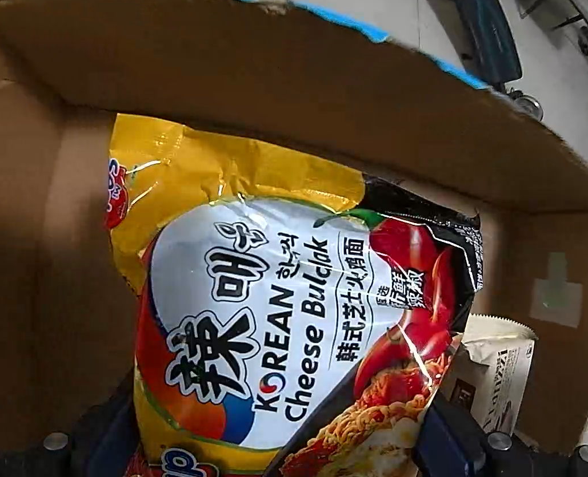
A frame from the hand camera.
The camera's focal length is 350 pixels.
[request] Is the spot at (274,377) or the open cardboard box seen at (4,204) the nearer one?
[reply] The spot at (274,377).
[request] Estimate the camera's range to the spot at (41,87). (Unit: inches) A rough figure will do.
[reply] About 4 inches.
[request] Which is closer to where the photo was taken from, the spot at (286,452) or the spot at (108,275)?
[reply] The spot at (286,452).
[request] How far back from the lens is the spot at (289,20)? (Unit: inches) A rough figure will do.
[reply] About 3 inches.
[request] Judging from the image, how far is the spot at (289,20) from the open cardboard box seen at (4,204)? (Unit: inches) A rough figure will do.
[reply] About 5 inches.
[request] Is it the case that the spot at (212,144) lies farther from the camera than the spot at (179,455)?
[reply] Yes.
